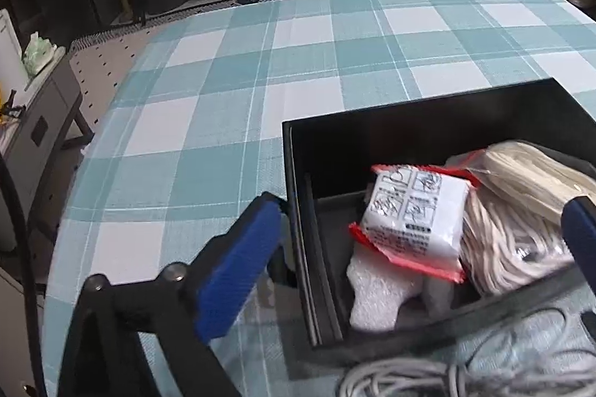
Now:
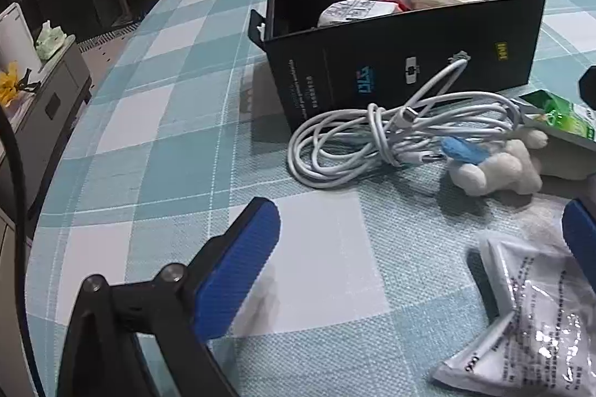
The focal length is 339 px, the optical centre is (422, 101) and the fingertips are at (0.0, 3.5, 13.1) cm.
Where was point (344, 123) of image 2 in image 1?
[412, 380]
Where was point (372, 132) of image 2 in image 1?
out of view
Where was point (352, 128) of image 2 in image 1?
[422, 381]
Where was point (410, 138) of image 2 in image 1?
out of view
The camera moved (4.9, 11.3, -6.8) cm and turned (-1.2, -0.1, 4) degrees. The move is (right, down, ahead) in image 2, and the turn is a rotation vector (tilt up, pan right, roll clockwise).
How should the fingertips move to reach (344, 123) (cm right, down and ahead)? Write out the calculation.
Match in image 1: (412, 380)
Lens distortion: too large to triangulate
Depth ≈ 18.7 cm
Right of the camera = (x − centre x) × depth / focal length = (344 − 422) × 18.7 / 339 = -4.3 cm
Down from the camera = (y − centre y) × depth / focal length = (123 − 101) × 18.7 / 339 = 1.2 cm
From the fingertips = (right, down, depth) − fingertips = (-4.3, 1.2, 18.7) − (0.0, 3.5, 13.1) = (-4.3, -2.3, 5.6) cm
If I closed now, would that point be between the fingertips? no
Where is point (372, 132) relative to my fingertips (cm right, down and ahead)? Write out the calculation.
Match in image 1: out of view, so can't triangulate
Depth ≈ 16.9 cm
Right of the camera = (x − centre x) × depth / focal length = (372 − 422) × 16.9 / 339 = -2.5 cm
Down from the camera = (y − centre y) × depth / focal length = (132 − 101) × 16.9 / 339 = 1.5 cm
From the fingertips = (right, down, depth) − fingertips = (-2.5, 1.5, 16.9) − (0.0, 3.5, 13.1) = (-2.5, -2.0, 3.8) cm
If I closed now, would that point be between the fingertips? no
